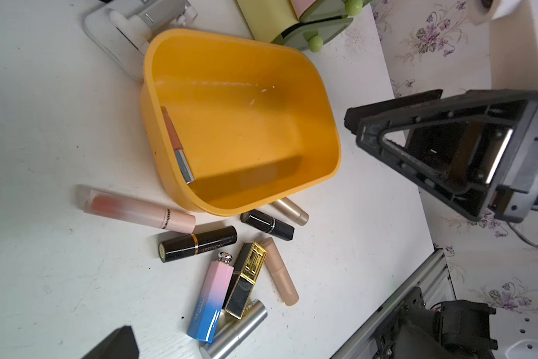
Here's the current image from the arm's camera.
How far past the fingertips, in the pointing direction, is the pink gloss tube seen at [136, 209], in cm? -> 13.6 centimeters
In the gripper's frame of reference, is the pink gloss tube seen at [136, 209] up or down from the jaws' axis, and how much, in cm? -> 2.8 centimeters down
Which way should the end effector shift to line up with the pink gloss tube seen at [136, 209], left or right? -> Left
